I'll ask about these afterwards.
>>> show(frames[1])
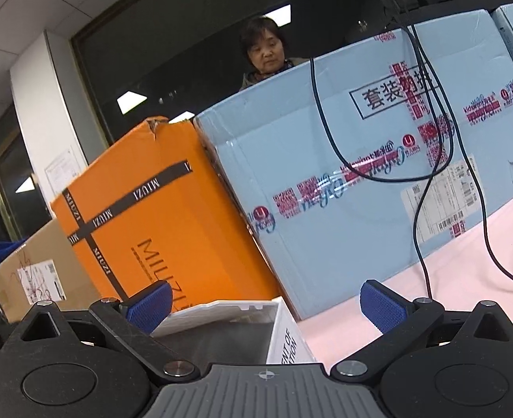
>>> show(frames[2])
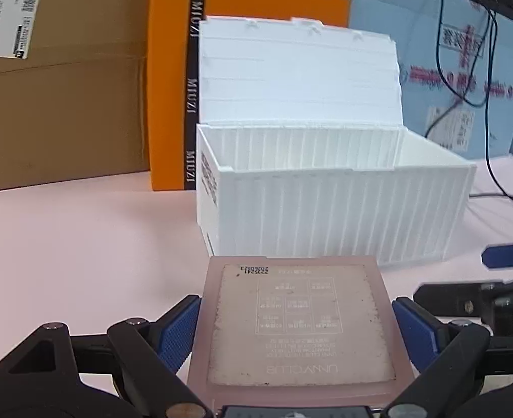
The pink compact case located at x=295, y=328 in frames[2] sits 130 mm from the camera.
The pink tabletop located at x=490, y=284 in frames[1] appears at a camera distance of 212 mm.
